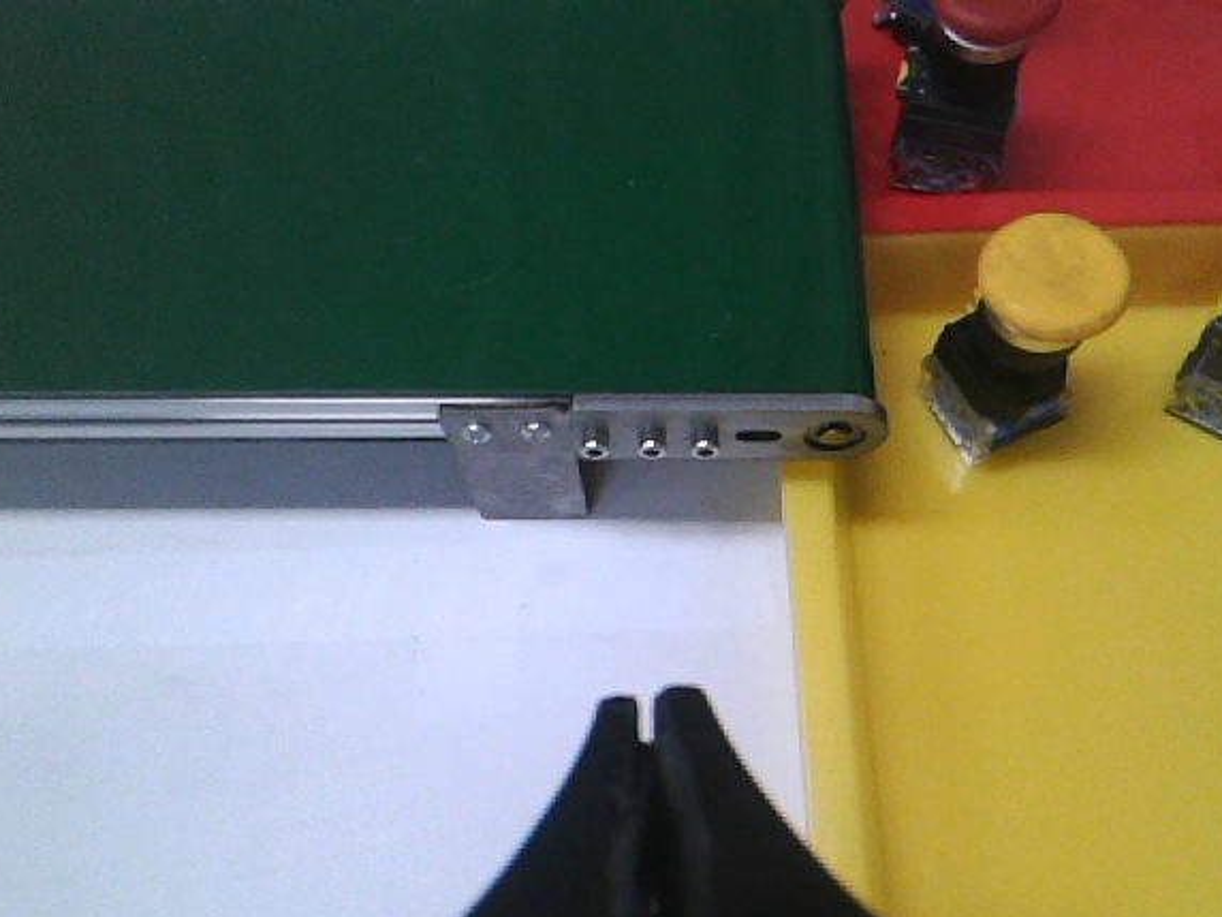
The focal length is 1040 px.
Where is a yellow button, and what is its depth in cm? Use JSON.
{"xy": [1050, 272], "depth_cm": 26.6}
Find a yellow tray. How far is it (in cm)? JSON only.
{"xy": [1064, 642], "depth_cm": 30.3}
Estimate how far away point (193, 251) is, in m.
0.289
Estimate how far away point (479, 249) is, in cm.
28.7
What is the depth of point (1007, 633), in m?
0.305
